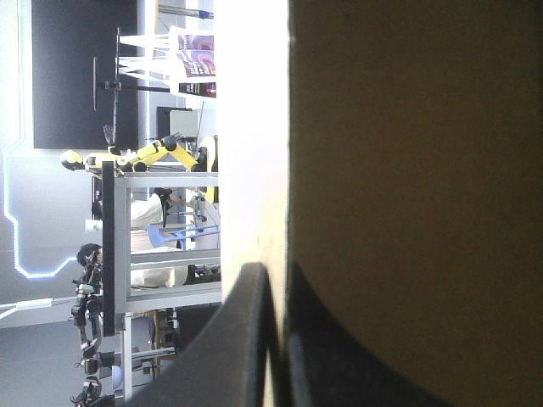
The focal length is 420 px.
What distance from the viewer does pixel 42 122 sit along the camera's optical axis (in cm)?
441.0

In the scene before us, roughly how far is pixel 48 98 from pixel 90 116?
43.0cm

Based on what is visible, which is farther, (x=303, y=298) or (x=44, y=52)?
(x=44, y=52)

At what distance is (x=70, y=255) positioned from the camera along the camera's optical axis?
4.660 m

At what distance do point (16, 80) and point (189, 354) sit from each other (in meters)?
5.127

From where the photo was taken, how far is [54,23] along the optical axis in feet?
14.219

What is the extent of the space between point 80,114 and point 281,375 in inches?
192.14

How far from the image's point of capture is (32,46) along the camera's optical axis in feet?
14.161

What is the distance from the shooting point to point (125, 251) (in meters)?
1.890

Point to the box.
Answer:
[407, 170]

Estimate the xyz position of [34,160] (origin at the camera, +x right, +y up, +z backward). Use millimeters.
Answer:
(-2475, 233, -4489)

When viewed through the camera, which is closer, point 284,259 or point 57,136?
point 284,259

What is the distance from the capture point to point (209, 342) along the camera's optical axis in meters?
0.078

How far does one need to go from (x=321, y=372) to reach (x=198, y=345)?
0.078 ft

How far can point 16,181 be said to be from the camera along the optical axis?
447.2 centimetres

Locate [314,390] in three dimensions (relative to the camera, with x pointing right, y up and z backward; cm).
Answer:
(0.7, -3.0, -6.1)

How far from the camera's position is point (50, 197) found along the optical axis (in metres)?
4.560

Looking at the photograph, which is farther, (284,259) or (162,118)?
(162,118)
